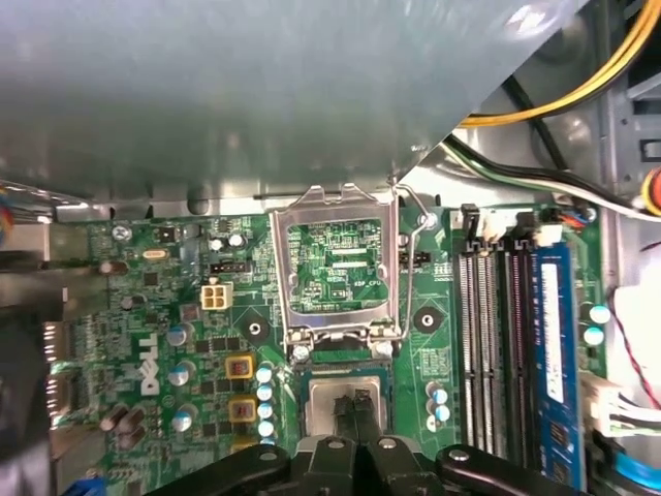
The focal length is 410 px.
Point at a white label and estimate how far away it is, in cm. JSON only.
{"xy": [549, 269], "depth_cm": 16.2}
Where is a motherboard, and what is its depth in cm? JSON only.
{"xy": [196, 369], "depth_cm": 17.9}
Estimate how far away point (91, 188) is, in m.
0.151
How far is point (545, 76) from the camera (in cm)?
19.6
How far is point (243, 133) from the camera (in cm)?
9.4
